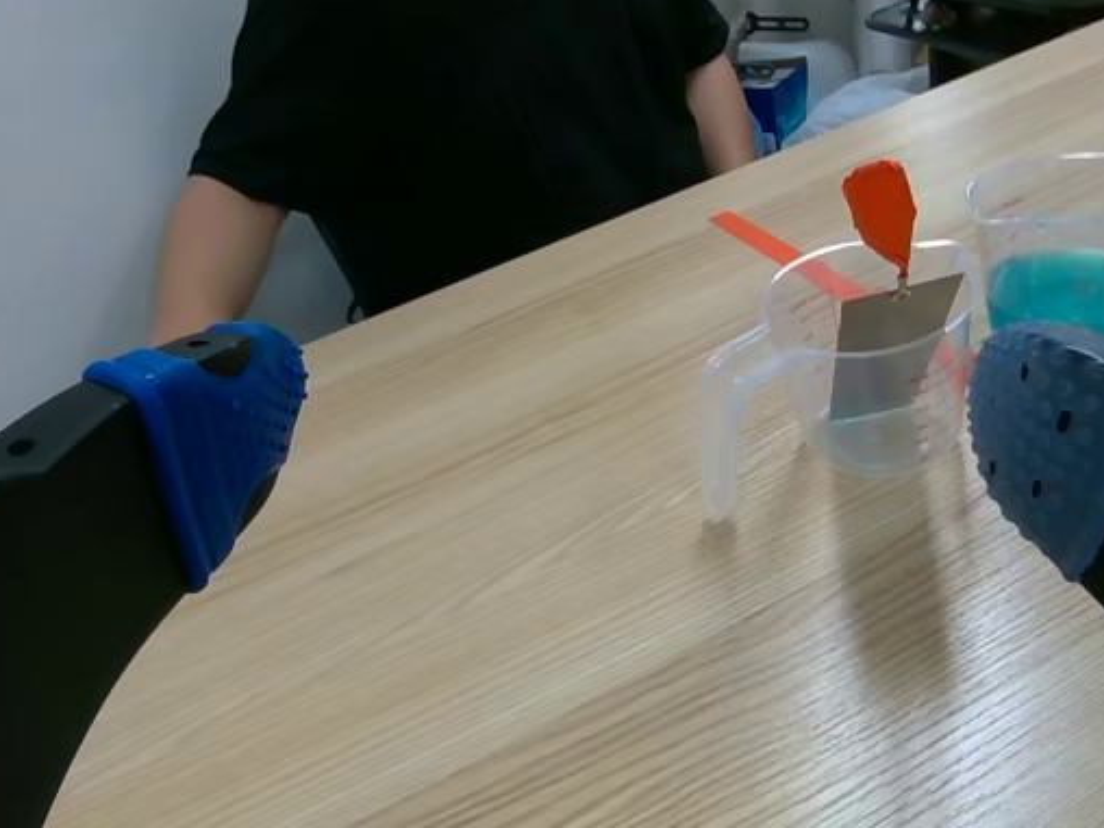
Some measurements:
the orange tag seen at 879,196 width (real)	0.02 m
